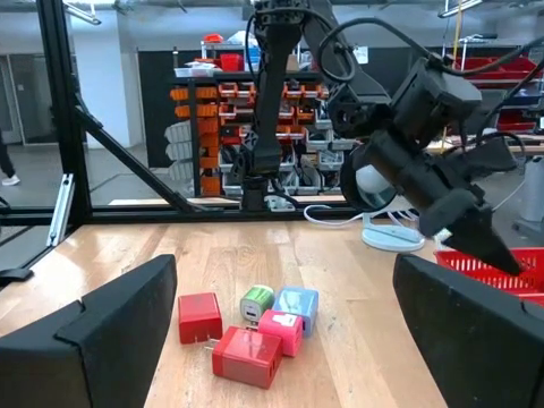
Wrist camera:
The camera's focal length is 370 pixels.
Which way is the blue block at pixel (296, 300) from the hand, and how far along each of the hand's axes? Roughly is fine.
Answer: Right 2 inches / down 7 inches / forward 10 inches
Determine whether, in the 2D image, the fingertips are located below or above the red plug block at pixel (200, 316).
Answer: Above
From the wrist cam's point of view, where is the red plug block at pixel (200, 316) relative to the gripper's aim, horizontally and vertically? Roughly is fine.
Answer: Left 2 inches / down 7 inches
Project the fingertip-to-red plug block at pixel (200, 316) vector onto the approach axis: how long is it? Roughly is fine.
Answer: Around 9 inches
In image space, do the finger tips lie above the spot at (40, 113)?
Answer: No
